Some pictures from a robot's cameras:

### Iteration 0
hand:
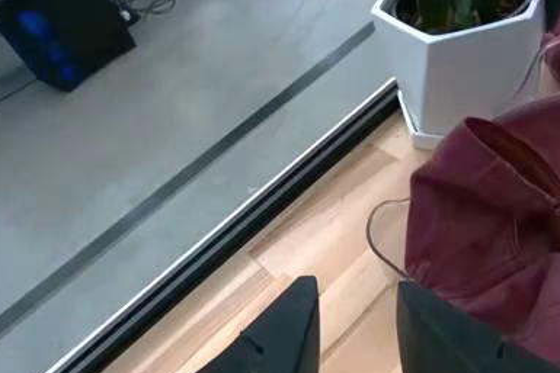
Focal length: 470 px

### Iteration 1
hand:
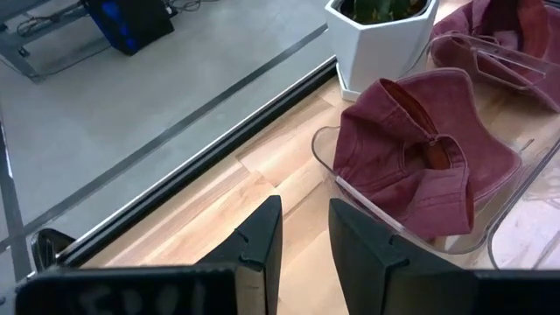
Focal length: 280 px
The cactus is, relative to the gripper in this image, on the right.
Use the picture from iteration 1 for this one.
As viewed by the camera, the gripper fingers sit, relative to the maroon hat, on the left.
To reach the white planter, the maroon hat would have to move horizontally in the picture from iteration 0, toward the left.
